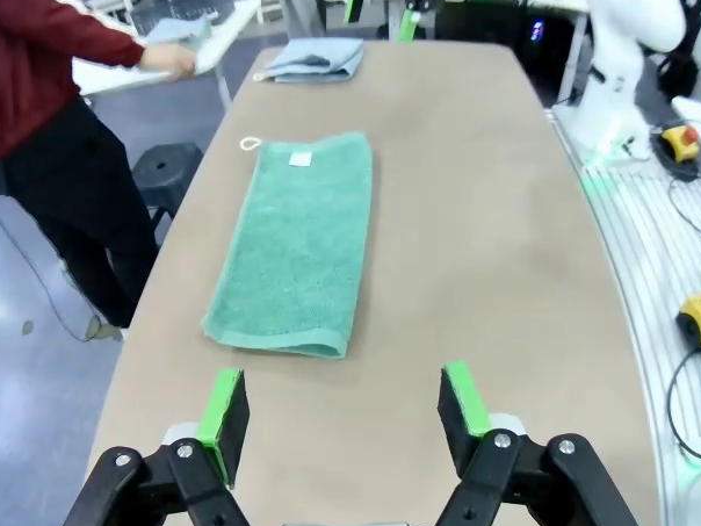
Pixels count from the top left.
Find the distance between the surface at (612, 94) and the camera. Use inches.
about 28 in

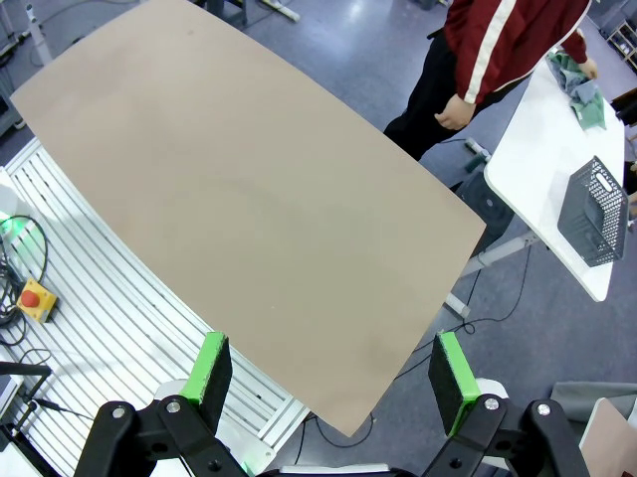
Find the distance between the surface at (393, 110) and the camera. Use inches.
about 81 in

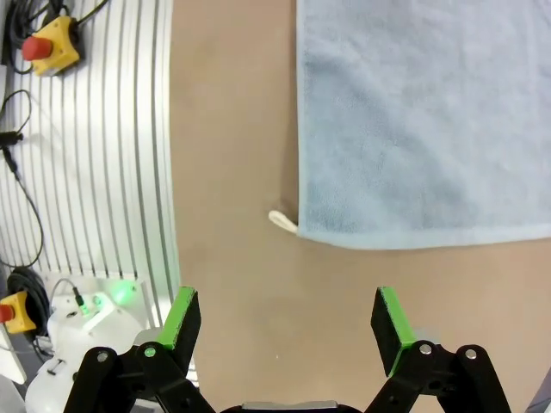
Find the distance between the surface at (368, 338) and the camera. Use inches.
about 13 in

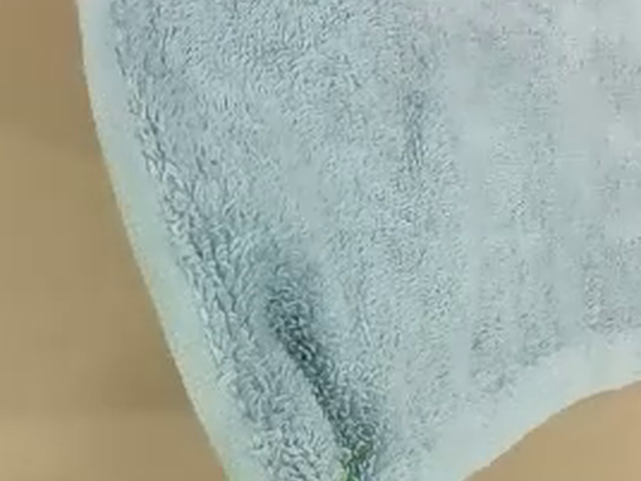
Find the distance between the surface at (116, 439) and the camera. Use inches.
about 10 in

